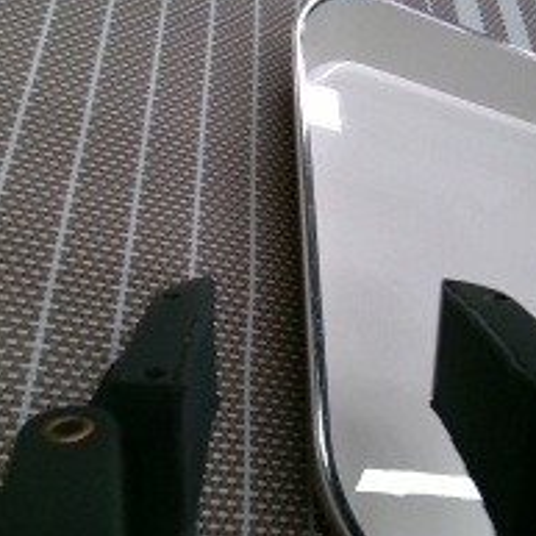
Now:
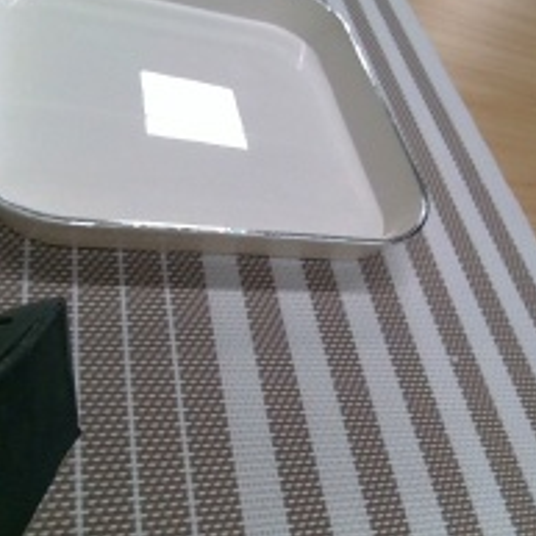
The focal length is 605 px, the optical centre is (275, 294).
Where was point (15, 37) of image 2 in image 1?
[332, 173]
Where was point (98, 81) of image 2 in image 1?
[434, 254]
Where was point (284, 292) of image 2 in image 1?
out of view
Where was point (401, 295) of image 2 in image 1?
out of view
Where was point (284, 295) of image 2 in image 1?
out of view
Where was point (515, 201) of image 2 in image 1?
out of view
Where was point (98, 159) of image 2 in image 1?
hidden
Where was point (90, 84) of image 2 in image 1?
[426, 260]
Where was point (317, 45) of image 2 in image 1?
out of view
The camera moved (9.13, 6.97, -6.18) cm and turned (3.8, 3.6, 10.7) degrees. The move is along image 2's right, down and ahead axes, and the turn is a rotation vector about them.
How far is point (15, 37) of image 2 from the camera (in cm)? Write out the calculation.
In image 1: (332, 173)
Lens distortion: small
Corrected for the turn = (332, 173) rotated by (-3.8, -3.6, -10.7) degrees = (274, 209)
Shift in x = 274 - 15 = 259 px
Pixels from centre = 274 - 275 = -1 px
Depth = (focal length * move right - pixels from centre * move ahead) / shift = (605 * 9.13 - (-1) * (-6.18)) / 259 = (5523.65 - 6.18) / 259 = 5517.47 / 259 = 21.3 cm
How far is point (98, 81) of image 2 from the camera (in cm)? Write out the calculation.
In image 1: (434, 254)
Lens distortion: small
Corrected for the turn = (434, 254) rotated by (-3.8, -3.6, -10.7) degrees = (387, 269)
Shift in x = 387 - 98 = 289 px
Pixels from centre = 387 - 275 = 112 px
Depth = (focal length * move right - pixels from centre * move ahead) / shift = (605 * 9.13 - 112 * (-6.18)) / 289 = (5523.65 - (-692.16)) / 289 = 6215.81 / 289 = 21.5 cm
